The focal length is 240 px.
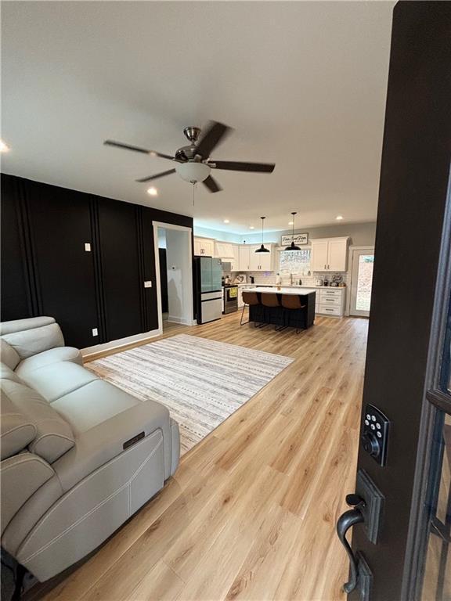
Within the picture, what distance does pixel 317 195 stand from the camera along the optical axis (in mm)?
3930

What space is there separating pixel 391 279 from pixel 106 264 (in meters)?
4.41

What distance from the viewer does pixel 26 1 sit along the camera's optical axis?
1.07m

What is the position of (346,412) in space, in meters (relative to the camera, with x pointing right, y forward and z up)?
(1.19, 2.36, -1.11)

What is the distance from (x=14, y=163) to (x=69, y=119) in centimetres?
138

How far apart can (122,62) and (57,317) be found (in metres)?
3.40

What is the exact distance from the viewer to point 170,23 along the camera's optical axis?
3.82 feet

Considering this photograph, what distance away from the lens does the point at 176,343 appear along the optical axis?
4.53 m

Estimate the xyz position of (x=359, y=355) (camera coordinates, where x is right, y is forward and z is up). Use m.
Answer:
(2.16, 3.84, -0.89)

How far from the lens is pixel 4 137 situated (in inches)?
84.1

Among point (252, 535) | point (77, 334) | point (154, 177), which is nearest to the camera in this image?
point (252, 535)

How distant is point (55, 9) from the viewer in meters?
1.10

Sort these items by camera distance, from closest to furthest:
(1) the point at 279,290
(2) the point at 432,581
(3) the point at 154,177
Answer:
(2) the point at 432,581 < (3) the point at 154,177 < (1) the point at 279,290

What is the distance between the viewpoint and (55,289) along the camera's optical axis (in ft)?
11.8

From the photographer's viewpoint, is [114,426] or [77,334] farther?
[77,334]

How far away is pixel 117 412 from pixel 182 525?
78cm

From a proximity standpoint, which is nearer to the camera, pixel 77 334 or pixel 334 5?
pixel 334 5

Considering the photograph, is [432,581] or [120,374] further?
[120,374]

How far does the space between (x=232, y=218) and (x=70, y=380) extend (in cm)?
481

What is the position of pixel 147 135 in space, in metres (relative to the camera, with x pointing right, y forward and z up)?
(-0.71, 2.17, 1.50)

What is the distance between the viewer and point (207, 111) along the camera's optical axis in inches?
72.3

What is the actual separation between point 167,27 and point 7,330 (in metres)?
3.18

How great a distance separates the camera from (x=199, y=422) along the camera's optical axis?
226 centimetres
